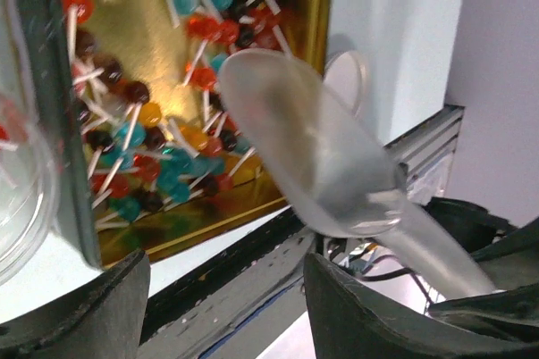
Please say distance from gripper finger tip until the scoop at pixel (x=332, y=167). (Unit: cm) about 8.2 cm
Give the along-axis distance from the fingertip plane to the gold tray at pixel (x=129, y=24). (Unit: cm) about 12.5 cm
Left/right offset of the gold tray at pixel (x=129, y=24) with respect to the end effector? (Unit: cm) left by 5.1 cm
